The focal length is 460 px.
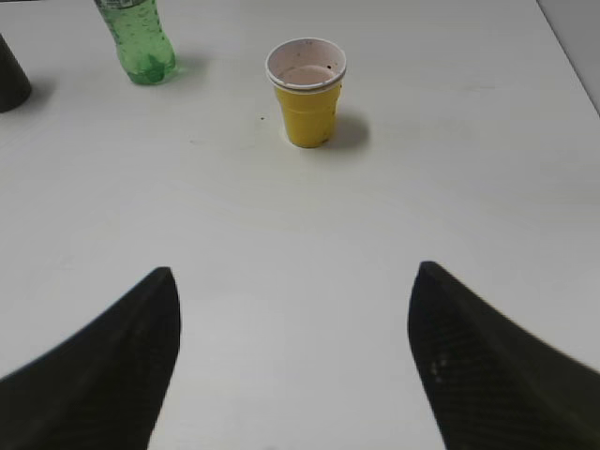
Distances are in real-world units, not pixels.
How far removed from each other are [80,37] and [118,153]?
227 mm

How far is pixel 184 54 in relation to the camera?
55.9 cm

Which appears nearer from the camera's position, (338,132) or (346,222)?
(346,222)

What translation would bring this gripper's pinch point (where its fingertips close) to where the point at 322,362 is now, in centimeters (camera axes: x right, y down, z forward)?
(1.6, 8.5, 21.0)

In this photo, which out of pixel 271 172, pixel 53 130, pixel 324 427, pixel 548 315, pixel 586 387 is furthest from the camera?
pixel 53 130

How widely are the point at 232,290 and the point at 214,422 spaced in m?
0.097

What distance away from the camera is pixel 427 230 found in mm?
393

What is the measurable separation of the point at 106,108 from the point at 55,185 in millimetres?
109

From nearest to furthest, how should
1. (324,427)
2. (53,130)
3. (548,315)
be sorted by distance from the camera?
1. (324,427)
2. (548,315)
3. (53,130)

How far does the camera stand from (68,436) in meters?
0.063

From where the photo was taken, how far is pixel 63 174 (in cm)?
45.3

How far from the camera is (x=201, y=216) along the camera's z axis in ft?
1.361

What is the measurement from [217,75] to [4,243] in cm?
27.6

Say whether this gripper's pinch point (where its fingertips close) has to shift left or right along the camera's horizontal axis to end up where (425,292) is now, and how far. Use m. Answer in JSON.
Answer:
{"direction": "right", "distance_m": 0.030}

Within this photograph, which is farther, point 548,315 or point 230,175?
point 230,175

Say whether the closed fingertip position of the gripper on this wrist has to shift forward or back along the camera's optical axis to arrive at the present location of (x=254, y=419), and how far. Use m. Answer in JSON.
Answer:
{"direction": "forward", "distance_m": 0.190}

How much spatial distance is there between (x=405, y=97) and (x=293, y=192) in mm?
170

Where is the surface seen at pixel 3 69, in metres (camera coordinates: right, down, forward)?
(-0.313, -0.145, 0.485)

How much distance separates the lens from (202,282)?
0.375m

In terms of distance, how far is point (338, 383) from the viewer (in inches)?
12.68

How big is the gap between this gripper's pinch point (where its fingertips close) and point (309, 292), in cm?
24.7

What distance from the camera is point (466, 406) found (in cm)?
9.0

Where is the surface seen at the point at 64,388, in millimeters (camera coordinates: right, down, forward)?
(-35, 27, 68)

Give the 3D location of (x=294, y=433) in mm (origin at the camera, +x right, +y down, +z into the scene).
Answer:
(-5, 149, 305)

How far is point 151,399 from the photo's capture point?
10.0 cm

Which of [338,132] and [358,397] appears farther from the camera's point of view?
[338,132]

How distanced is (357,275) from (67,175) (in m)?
0.298
